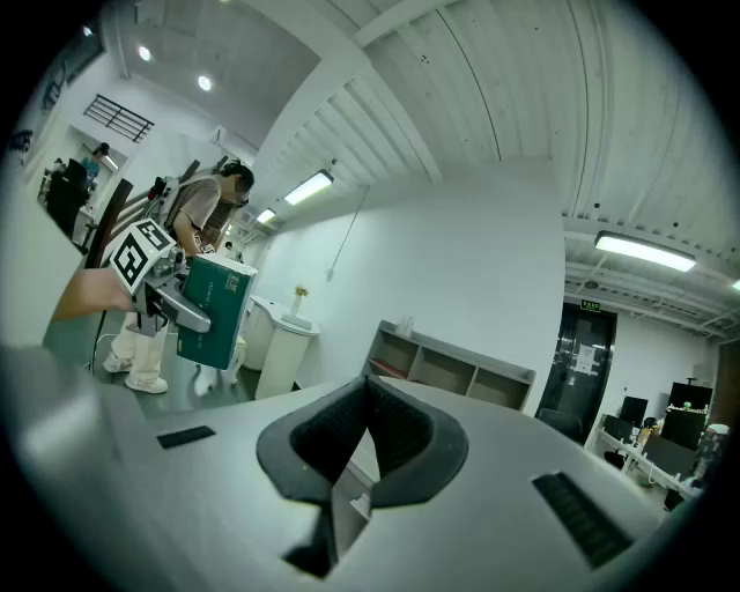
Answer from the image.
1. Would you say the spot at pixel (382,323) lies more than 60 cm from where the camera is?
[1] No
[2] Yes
[2] Yes
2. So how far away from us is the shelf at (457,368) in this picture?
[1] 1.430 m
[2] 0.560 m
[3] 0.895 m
[3] 0.895 m
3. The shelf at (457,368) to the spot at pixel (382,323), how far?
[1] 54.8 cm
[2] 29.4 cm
[1] 54.8 cm
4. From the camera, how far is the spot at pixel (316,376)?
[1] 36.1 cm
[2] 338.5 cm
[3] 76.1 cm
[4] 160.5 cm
[4] 160.5 cm
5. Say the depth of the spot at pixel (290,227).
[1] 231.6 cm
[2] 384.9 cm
[2] 384.9 cm
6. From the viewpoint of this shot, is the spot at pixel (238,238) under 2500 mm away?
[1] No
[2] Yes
[1] No
